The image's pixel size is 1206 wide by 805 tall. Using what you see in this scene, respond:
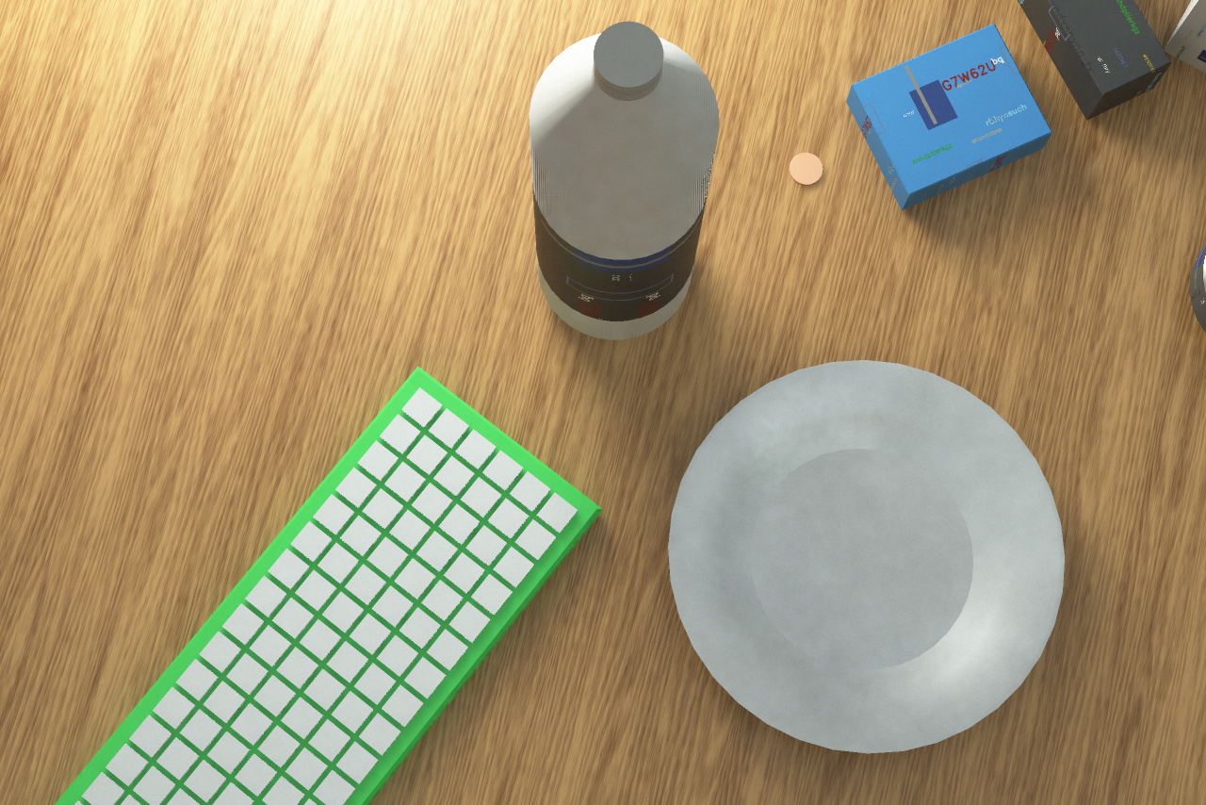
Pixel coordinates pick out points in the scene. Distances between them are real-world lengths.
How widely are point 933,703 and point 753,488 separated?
15.1 cm

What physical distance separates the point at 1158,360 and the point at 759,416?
23.1cm

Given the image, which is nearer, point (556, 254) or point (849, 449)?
point (556, 254)

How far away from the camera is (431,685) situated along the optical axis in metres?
1.134

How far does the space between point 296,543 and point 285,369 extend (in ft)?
0.340

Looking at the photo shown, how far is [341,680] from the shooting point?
1.137 metres

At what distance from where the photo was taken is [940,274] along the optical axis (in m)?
1.207

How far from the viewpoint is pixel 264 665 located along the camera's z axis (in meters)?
1.138

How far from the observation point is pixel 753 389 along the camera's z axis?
119.0 centimetres

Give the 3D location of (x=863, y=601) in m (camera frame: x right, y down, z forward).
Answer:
(0.142, 0.109, 1.160)

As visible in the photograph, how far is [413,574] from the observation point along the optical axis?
1147 millimetres

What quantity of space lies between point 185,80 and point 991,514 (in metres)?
0.522

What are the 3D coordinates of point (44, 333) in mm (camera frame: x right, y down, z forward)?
(-314, -39, 1192)

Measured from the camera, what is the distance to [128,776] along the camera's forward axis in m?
1.121

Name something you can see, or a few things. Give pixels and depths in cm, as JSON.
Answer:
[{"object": "plate", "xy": [866, 556], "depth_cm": 116.6}, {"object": "bottle", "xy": [620, 179], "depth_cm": 95.5}]

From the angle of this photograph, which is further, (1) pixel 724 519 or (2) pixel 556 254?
(1) pixel 724 519

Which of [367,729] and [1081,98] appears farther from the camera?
[1081,98]

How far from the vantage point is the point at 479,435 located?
1.165 meters
